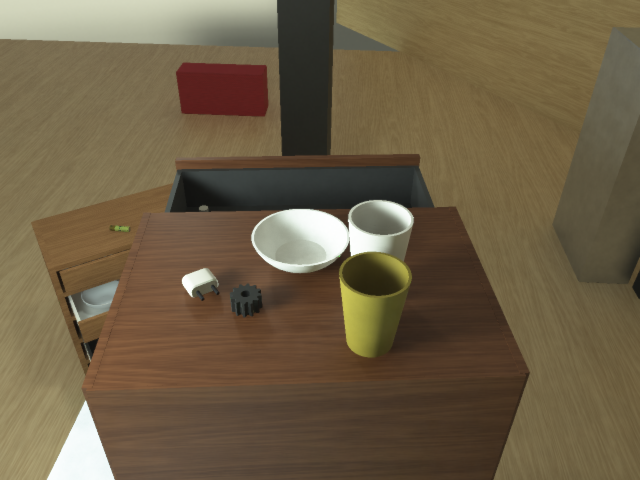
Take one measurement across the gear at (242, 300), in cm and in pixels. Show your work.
Actual span ≈ 3.4 cm
Edge pixels: (231, 302), (261, 298)
Span in pixels = √((261 - 231)² + (302 - 298)²) = 30 px
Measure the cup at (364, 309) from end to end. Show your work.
Actual span ≈ 10.8 cm
Edge pixels: (353, 351), (381, 253)
Span in pixels = √((381 - 353)² + (351 - 253)²) = 102 px
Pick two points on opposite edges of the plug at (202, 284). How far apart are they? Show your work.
Actual span ≈ 3.6 cm
Edge pixels: (187, 290), (216, 279)
Span in pixels = √((216 - 187)² + (290 - 279)²) = 31 px
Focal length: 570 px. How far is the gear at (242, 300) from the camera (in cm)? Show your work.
Depth = focal length × actual span / span in pixels = 570 × 3.4 / 30 = 64.6 cm
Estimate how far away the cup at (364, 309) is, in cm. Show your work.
Depth = focal length × actual span / span in pixels = 570 × 10.8 / 102 = 60.4 cm
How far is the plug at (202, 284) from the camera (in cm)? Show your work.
Depth = focal length × actual span / span in pixels = 570 × 3.6 / 31 = 66.2 cm
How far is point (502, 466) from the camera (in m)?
1.81
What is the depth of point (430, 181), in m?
3.24
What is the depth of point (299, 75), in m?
2.35
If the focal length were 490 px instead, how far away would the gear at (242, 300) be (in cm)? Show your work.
Depth = focal length × actual span / span in pixels = 490 × 3.4 / 30 = 55.5 cm
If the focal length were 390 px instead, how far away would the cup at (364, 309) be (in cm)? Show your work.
Depth = focal length × actual span / span in pixels = 390 × 10.8 / 102 = 41.3 cm
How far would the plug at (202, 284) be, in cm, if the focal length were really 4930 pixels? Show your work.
Depth = focal length × actual span / span in pixels = 4930 × 3.6 / 31 = 572.5 cm
